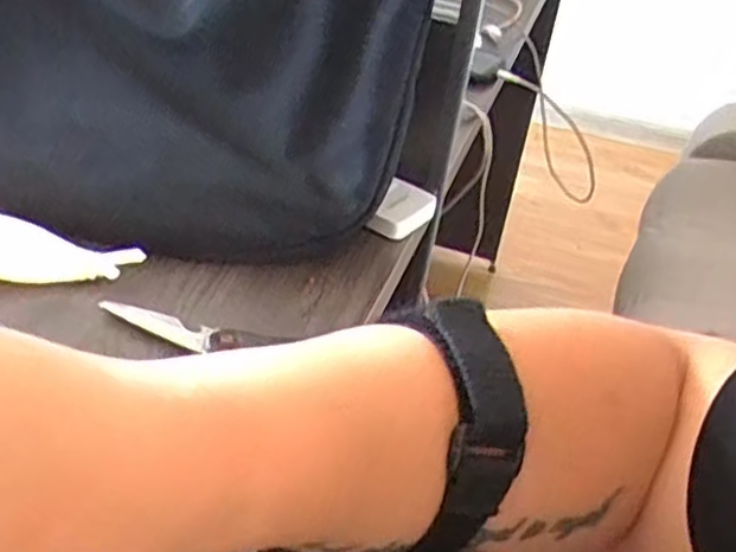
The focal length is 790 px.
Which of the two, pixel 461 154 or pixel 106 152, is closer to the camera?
pixel 106 152

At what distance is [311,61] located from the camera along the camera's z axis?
524mm

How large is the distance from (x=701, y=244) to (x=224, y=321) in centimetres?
92.8

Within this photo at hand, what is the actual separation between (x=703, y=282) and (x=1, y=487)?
1.192 metres

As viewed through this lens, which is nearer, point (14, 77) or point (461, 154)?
point (14, 77)

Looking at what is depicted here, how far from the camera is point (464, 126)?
780 millimetres

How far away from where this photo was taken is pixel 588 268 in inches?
80.49

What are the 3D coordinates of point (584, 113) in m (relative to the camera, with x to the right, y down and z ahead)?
(0.620, -0.467, 2.292)

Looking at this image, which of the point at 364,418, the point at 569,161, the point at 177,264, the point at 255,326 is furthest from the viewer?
the point at 569,161

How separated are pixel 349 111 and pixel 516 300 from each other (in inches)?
63.23

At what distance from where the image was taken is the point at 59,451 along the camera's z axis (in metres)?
0.143

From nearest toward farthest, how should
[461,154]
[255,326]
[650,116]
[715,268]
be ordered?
1. [255,326]
2. [461,154]
3. [715,268]
4. [650,116]

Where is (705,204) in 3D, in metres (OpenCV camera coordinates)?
(0.522, -0.111, 1.245)

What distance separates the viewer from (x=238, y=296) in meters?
0.498

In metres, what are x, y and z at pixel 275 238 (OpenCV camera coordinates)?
(-0.061, -0.025, 0.519)

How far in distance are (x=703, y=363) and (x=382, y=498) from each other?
14.1 cm

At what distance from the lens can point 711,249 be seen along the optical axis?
119.2 cm

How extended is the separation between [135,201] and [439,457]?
13.79 inches

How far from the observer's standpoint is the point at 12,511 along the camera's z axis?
0.137 m

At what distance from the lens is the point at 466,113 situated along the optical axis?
76.5 cm

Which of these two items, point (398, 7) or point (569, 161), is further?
point (569, 161)

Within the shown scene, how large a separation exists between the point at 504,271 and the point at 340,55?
159.2cm

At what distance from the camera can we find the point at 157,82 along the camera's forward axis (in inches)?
21.21
